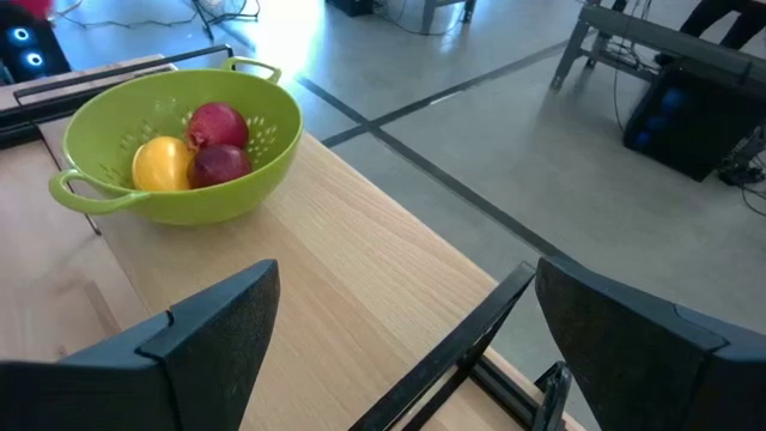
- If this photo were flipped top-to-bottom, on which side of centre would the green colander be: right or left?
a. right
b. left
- b
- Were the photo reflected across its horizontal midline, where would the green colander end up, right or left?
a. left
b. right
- a
